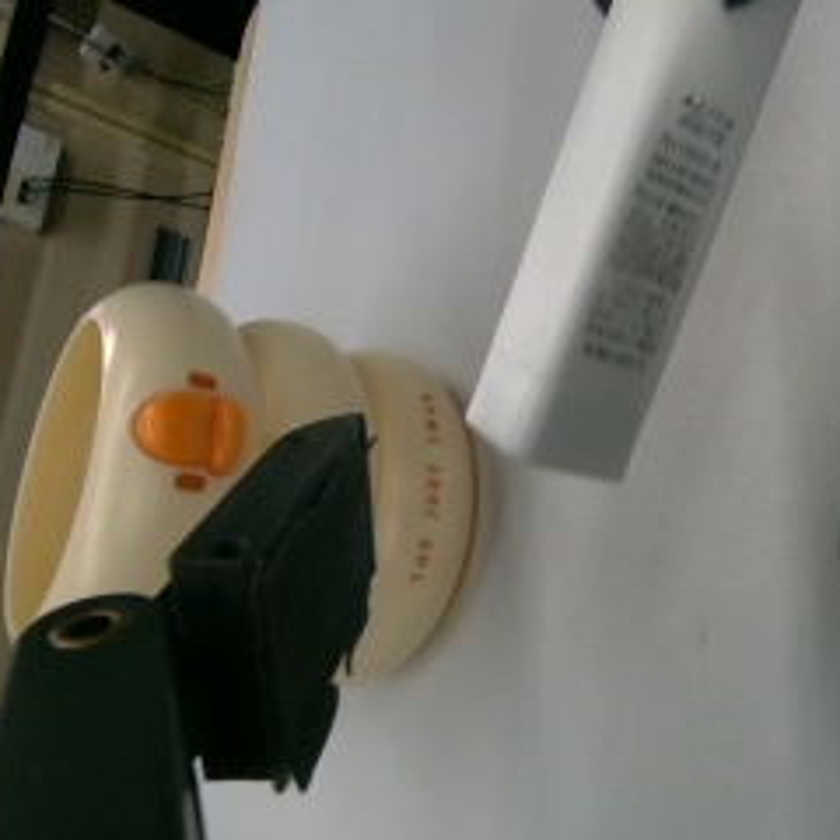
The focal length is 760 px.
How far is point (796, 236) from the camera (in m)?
0.16
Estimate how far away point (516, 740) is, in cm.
18.9
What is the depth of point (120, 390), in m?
0.16
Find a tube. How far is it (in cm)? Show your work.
Location: (631, 264)
Endpoints: (547, 190), (708, 248)
Size in pixels = √((708 - 547)² + (248 - 190)²) = 171 px
Real size ≈ 2.5 cm
Distance from the camera = focal length · real size / size in pixels = 760 · 2.5 / 171 = 11.1 cm
